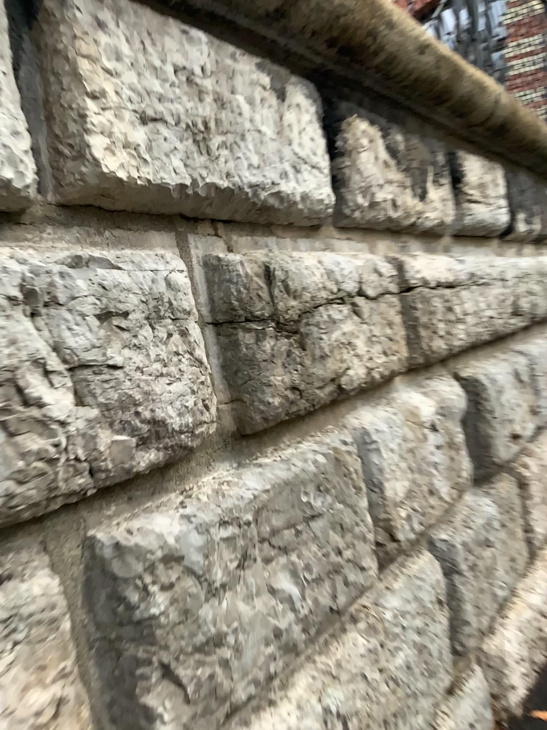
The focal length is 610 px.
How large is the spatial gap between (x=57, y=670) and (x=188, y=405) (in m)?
0.41

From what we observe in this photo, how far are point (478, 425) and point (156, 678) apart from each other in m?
1.65

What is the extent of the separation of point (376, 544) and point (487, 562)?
717 millimetres

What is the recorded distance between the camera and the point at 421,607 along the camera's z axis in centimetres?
161

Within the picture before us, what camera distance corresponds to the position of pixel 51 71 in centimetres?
92

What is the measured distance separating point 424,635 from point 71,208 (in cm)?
135

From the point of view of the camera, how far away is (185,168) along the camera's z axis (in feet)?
3.55

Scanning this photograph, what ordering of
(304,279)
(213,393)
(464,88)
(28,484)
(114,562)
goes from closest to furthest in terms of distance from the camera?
(28,484) → (114,562) → (213,393) → (304,279) → (464,88)

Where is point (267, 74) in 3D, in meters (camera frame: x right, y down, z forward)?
(-0.01, -0.60, 1.30)

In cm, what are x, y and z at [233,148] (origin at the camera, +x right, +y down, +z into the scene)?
(-7, -40, 118)

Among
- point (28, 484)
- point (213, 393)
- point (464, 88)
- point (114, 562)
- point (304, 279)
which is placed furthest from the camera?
point (464, 88)

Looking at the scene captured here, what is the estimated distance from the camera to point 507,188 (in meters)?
2.86

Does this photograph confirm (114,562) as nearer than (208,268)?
Yes

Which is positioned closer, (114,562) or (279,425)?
(114,562)

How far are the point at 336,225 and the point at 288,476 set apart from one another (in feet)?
2.45

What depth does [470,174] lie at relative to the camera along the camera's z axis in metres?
2.36

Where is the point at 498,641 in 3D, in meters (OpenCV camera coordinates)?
(0.81, 1.02, 2.19)

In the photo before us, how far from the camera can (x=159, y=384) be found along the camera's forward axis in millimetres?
942

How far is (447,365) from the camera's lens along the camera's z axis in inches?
86.0

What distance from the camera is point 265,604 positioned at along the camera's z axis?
43.5 inches

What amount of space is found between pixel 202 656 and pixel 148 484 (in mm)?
283

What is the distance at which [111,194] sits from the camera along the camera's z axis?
0.98m

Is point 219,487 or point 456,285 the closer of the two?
point 219,487
